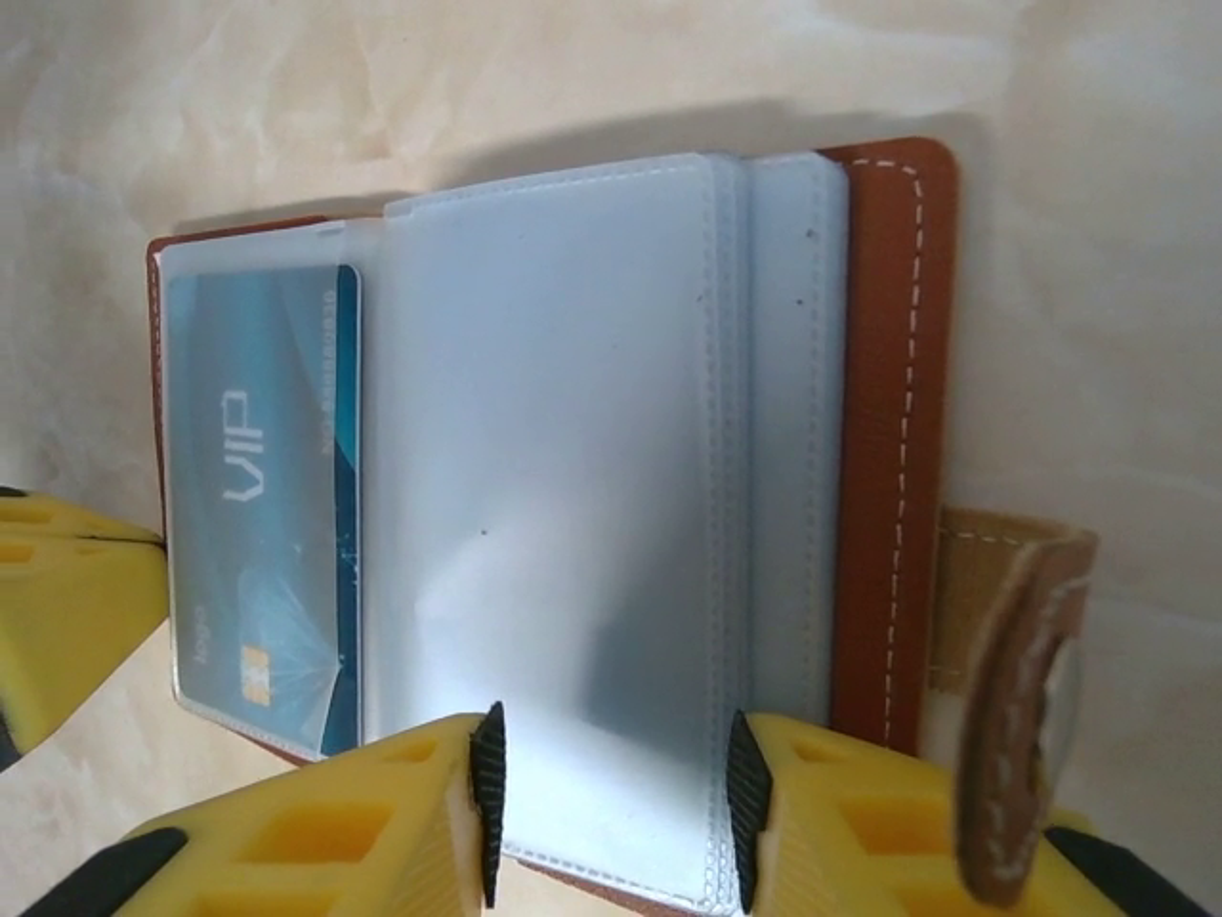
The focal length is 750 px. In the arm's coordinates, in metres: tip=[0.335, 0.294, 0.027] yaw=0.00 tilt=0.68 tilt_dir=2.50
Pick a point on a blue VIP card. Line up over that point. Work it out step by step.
Blue VIP card: at (260, 373)
Going straight down, the gripper lands at: (641, 732)
Error right in the picture ~ -0.079 m
Error up in the picture ~ 0.050 m
Picture right, in the arm's axes = (cos(yaw), sin(yaw)) = (cos(0.00), sin(0.00)) = (1.000, 0.000)
Picture up, in the arm's axes = (-sin(yaw), cos(yaw)) = (0.000, 1.000)
Move = error right * picture right + error up * picture up = -0.079 * (1.000, 0.000) + 0.050 * (0.000, 1.000) = (-0.079, 0.050) m
Target = tip + move = (0.335, 0.294) + (-0.079, 0.050) = (0.256, 0.344) m
Length of the move = sqrt((-0.079)**2 + 0.050**2) = 0.093 m
Lined up before moving (within 0.02 m)? 0.093 >= 0.02, so no
